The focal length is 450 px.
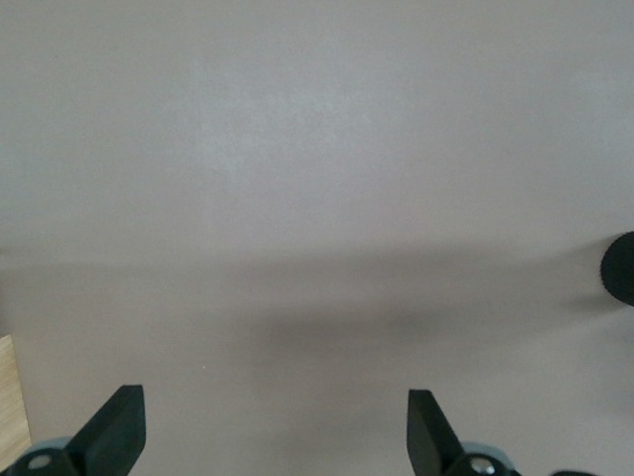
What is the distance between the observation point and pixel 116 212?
54.1 cm

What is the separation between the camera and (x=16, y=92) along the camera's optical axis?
20.45 inches

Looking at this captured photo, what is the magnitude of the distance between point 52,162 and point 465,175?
0.499 meters

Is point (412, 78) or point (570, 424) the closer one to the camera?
point (412, 78)

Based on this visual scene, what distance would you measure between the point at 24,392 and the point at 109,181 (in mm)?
299

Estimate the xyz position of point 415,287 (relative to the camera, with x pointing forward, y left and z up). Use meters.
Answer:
(0.561, -0.123, -0.062)

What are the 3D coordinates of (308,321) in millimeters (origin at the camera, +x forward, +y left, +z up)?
(564, 11, -105)

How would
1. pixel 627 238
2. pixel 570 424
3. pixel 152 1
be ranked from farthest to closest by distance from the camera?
pixel 570 424
pixel 627 238
pixel 152 1

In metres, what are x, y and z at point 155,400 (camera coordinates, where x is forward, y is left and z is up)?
(0.576, 0.209, -0.210)

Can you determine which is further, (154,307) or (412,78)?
(154,307)

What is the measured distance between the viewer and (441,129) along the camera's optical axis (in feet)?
1.751

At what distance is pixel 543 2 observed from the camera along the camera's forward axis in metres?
0.515

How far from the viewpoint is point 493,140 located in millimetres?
536

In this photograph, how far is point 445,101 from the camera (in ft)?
1.736

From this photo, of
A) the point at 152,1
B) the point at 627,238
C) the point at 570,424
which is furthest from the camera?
the point at 570,424

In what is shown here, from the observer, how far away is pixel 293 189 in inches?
21.31

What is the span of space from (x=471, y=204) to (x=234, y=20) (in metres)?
0.355

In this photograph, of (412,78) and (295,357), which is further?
(295,357)

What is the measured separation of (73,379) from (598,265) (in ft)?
2.237

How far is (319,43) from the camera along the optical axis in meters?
0.518

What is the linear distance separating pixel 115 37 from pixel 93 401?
454 millimetres

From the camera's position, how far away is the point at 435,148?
53.7cm

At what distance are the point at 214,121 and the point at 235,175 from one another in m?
0.068
